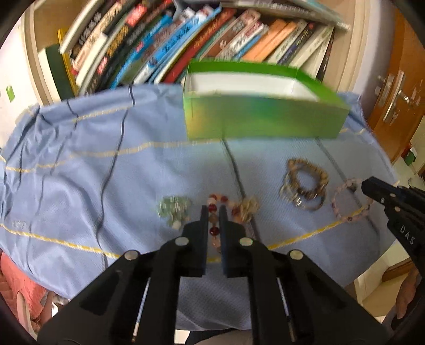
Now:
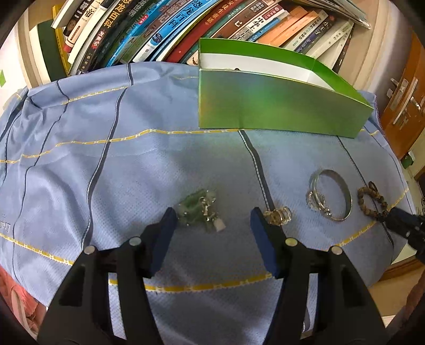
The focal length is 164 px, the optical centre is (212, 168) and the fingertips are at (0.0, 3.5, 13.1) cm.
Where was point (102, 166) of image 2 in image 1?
[111, 173]
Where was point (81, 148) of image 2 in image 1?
[92, 159]
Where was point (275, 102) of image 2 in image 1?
[255, 115]
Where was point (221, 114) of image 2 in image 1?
[206, 128]
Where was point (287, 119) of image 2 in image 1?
[266, 127]
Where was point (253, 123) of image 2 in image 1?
[234, 132]
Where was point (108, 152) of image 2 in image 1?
[115, 162]
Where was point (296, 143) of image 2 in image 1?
[274, 148]
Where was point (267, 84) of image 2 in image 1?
[246, 102]
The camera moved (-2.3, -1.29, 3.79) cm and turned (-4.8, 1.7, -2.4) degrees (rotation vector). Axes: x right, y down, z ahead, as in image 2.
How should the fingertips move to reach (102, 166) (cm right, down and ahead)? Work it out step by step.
In image 1: (111, 173)
Lens distortion: significant, but it mostly cancels in the depth
Without the rotation = (111, 173) rotated by (4.8, -1.7, 2.4) degrees = (104, 155)
Disparity in y = 155 - 166 = -11 px
Pixels from centre = 155 - 168 = -13 px
Depth = (focal length * move down - pixels from centre * move ahead) / disparity = (164 * (-1.29) - (-13) * 3.79) / (-11) = (-211.56 - (-49.27)) / (-11) = -162.29 / (-11) = 14.8 cm
Right of the camera: about -12.0 cm
Down from the camera: about -0.2 cm
Offset = (right, down, depth) - fingertips = (-12.0, -0.2, 14.8) - (0.0, 3.5, 13.1) = (-12.0, -3.7, 1.7) cm
Would closing now pinch that exact spot? no
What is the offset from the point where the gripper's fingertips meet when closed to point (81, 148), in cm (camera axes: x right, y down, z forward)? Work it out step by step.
In image 1: (92, 159)
Lens distortion: too large to triangulate
Estimated depth: about 16.0 cm
Right of the camera: about -17.1 cm
Down from the camera: about -2.6 cm
Offset = (right, down, depth) - fingertips = (-17.1, -2.6, 16.0) - (0.0, 3.5, 13.1) = (-17.1, -6.1, 2.9) cm
Would closing now pinch that exact spot? no
